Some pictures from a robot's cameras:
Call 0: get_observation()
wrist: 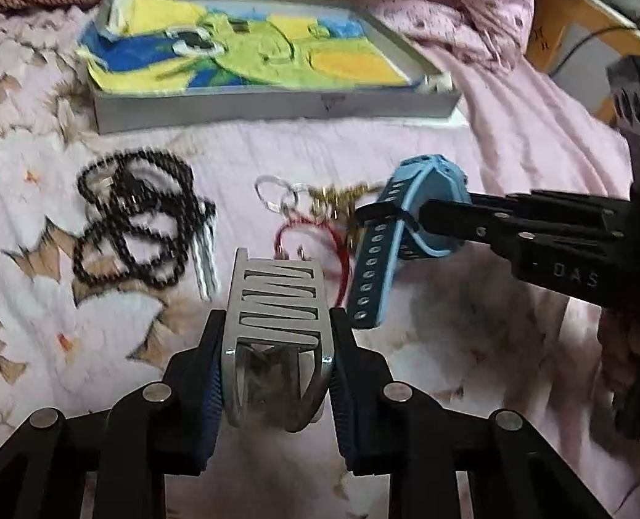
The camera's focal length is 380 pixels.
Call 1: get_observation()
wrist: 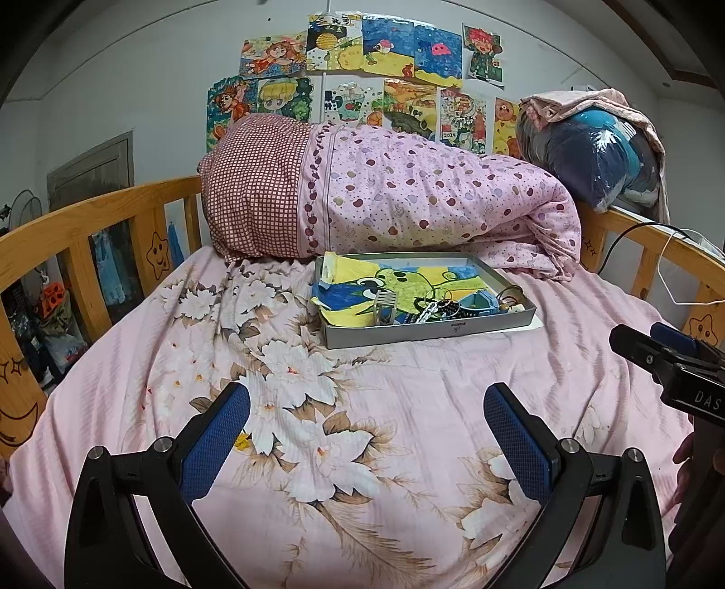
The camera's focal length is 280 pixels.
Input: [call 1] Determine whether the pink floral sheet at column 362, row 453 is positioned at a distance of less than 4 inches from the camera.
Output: No
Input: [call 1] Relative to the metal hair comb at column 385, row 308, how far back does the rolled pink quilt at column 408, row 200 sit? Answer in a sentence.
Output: The rolled pink quilt at column 408, row 200 is more remote from the camera than the metal hair comb at column 385, row 308 by 5.2 inches.
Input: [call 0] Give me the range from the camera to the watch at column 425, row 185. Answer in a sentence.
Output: The distance from the camera to the watch at column 425, row 185 comes out to 7.0 inches.
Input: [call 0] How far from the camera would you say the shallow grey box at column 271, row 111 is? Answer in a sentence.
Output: The range from the camera to the shallow grey box at column 271, row 111 is 10.7 inches.
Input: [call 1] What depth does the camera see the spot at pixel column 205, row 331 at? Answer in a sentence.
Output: The camera is separated from the spot at pixel column 205, row 331 by 13.6 inches.
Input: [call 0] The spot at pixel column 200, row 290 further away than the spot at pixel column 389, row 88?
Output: No
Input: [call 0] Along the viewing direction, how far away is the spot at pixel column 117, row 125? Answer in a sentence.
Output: The distance from the camera to the spot at pixel column 117, row 125 comes out to 8.8 inches.
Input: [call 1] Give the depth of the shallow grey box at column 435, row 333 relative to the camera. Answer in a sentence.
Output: The depth of the shallow grey box at column 435, row 333 is 14.7 inches.
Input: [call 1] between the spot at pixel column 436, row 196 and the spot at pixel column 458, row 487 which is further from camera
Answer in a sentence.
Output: Of the spot at pixel column 436, row 196 and the spot at pixel column 458, row 487, the one farther from the camera is the spot at pixel column 436, row 196.
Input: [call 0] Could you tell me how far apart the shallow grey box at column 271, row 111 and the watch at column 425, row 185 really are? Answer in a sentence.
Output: The distance of the shallow grey box at column 271, row 111 from the watch at column 425, row 185 is about 5.9 inches.
